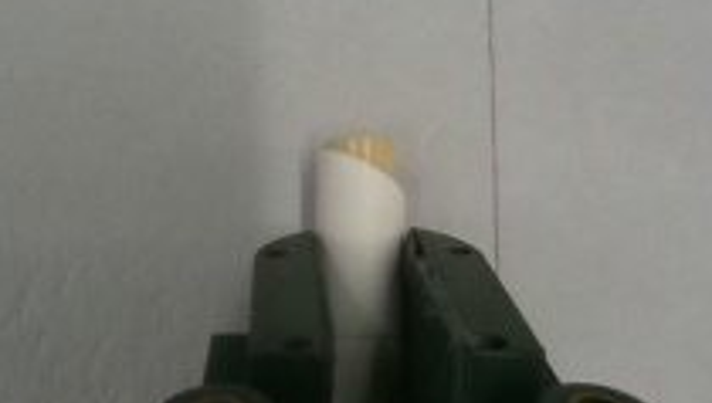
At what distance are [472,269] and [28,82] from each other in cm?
7.4

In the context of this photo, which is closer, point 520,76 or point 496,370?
point 496,370

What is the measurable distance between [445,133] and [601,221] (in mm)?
28

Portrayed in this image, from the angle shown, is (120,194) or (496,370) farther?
(120,194)

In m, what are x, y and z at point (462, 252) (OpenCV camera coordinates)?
(0.013, 0.006, 0.092)

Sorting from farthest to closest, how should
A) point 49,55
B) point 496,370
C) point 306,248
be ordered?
point 49,55 → point 306,248 → point 496,370

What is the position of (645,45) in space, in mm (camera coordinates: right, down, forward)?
(46, -24, 122)

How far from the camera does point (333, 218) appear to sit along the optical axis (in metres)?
0.093

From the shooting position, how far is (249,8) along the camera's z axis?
0.117 metres

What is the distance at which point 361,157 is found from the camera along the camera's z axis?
0.108 m

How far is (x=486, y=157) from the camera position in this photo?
11.7cm

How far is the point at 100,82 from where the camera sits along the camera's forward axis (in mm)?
113

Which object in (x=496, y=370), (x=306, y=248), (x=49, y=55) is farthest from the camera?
(x=49, y=55)

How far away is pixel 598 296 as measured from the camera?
0.116 m

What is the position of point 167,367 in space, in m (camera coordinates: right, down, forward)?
(-0.028, 0.025, 0.107)

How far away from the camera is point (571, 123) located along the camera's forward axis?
0.119 meters

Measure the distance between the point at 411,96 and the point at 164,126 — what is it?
0.127 ft

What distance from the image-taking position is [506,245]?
0.378 feet

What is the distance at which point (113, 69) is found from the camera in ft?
0.372

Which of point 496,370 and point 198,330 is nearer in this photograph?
point 496,370

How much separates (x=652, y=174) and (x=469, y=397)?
0.064 m
